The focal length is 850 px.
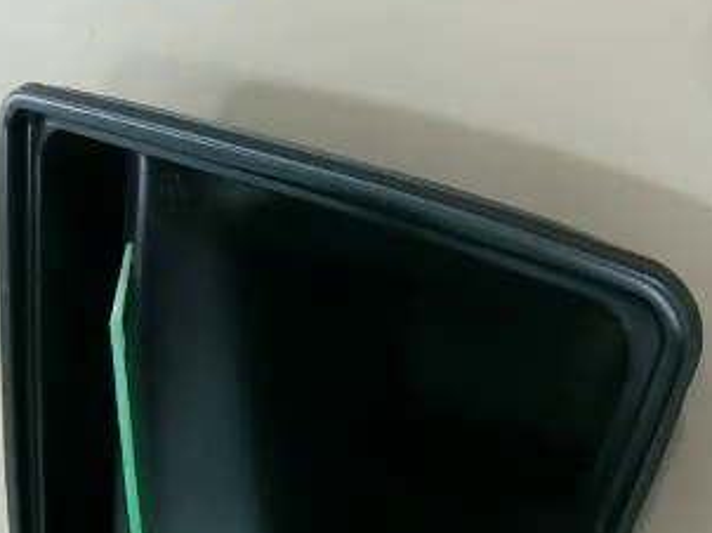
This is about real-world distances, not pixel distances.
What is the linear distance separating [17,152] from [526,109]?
10.0cm

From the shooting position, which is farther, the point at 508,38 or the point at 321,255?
the point at 321,255

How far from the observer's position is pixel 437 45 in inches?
5.65

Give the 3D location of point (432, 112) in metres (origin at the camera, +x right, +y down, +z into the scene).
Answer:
(0.014, -0.027, 0.147)

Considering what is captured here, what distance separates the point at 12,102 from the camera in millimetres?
160

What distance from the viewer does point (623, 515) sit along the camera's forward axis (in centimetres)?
11.1

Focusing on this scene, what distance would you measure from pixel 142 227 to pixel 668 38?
120 millimetres

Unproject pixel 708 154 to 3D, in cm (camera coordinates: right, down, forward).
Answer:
(5.3, -1.8, 12.2)

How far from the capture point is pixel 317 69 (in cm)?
15.8

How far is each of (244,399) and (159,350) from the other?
2.7cm

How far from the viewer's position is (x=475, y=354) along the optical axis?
0.149 meters

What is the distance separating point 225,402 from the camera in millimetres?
186

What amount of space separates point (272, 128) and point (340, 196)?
4.6 cm

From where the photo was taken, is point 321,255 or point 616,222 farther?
point 321,255

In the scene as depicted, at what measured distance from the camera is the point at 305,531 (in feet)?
0.592

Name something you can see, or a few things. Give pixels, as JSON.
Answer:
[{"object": "BCB", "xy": [130, 418]}]

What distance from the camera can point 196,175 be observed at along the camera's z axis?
0.178m
